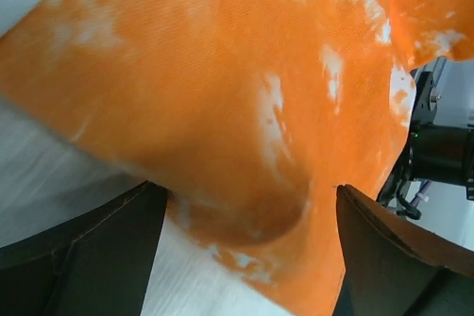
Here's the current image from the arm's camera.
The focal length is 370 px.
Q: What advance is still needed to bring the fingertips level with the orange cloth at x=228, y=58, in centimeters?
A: 3.1 centimeters.
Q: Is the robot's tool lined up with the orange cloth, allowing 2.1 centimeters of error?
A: No.
